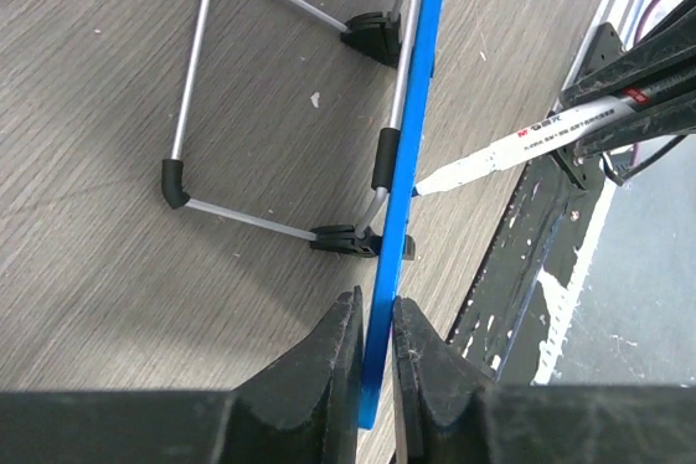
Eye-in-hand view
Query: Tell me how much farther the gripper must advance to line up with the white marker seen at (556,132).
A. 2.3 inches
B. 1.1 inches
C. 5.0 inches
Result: A. 2.3 inches
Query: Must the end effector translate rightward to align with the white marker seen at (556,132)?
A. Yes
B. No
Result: A. Yes
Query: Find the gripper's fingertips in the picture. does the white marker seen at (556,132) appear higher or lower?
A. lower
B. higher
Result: B. higher
